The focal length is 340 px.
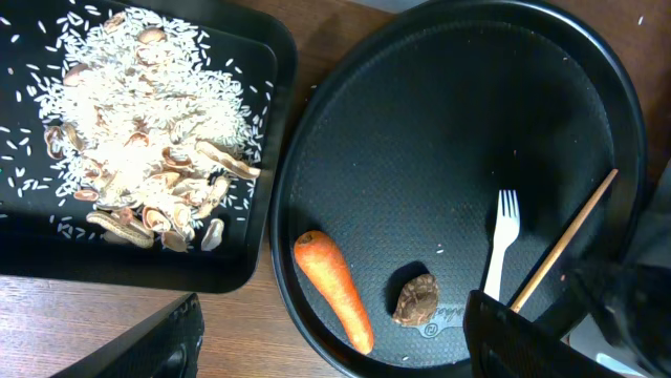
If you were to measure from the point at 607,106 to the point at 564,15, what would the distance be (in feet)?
0.349

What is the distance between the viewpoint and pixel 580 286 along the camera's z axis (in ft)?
0.964

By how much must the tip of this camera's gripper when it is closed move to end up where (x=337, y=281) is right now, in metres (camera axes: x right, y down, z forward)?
(0.001, 0.040, 0.176)

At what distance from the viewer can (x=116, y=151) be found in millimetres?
234

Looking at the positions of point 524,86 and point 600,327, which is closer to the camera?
point 600,327

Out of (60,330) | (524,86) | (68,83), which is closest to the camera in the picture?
(68,83)

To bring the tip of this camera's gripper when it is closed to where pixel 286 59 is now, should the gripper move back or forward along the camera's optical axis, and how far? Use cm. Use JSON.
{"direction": "forward", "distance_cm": 13.1}

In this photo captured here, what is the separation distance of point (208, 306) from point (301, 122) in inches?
6.66

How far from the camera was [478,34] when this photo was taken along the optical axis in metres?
0.277

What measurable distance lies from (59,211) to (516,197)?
1.231 feet

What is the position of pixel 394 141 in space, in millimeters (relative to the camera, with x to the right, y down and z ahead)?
(48, -40, 282)

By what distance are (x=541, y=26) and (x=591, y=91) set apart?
3.45 inches

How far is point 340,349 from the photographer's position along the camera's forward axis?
309 millimetres

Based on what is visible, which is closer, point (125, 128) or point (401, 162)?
point (125, 128)

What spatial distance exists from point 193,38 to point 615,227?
1.406 ft

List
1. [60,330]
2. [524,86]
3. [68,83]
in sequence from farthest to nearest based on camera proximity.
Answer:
[524,86]
[60,330]
[68,83]

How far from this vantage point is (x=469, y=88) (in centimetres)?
28.6

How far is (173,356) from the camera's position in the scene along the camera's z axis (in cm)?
7.9

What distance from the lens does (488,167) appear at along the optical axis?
0.308 meters

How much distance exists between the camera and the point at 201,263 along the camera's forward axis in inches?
10.32

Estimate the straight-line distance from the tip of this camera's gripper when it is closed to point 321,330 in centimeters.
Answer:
22.4

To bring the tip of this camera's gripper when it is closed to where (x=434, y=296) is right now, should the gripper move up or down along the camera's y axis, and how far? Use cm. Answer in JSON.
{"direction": "down", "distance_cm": 6.2}

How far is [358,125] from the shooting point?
0.892ft

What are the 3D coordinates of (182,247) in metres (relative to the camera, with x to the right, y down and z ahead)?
(-0.117, 0.044, 0.259)

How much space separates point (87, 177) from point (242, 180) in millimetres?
105

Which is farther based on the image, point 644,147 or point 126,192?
point 644,147

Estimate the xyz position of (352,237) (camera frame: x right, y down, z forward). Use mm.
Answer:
(14, 41, 294)
